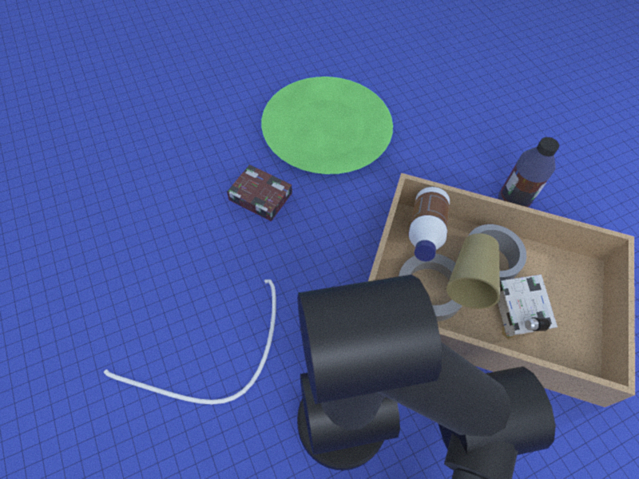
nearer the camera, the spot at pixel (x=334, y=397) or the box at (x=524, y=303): The spot at pixel (x=334, y=397).
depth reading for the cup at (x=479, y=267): 692 millimeters.
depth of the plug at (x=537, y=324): 706 millimeters.
